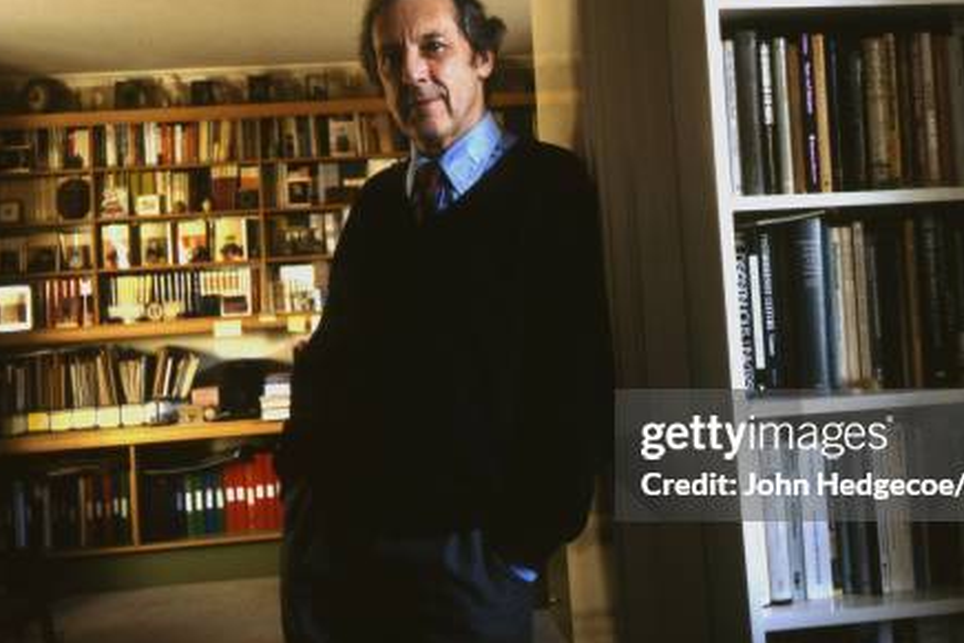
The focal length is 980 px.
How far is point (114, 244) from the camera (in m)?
5.191
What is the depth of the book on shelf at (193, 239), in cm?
521.5
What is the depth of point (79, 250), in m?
5.207
